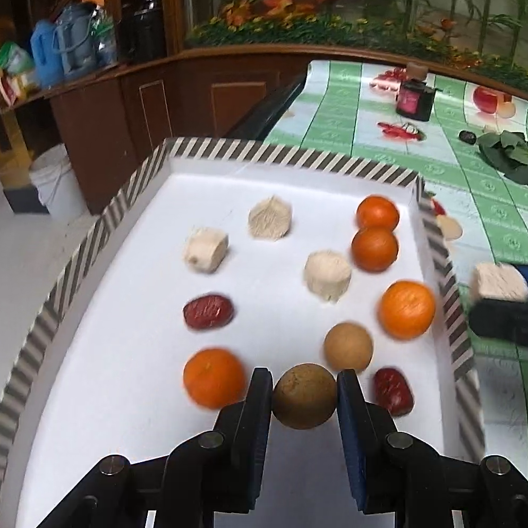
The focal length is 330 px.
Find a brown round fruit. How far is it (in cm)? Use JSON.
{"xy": [348, 347], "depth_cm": 15.7}
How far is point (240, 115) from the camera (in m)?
1.168
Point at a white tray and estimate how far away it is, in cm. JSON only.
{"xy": [105, 380], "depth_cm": 15.0}
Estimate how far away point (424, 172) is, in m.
0.321
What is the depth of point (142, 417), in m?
0.142
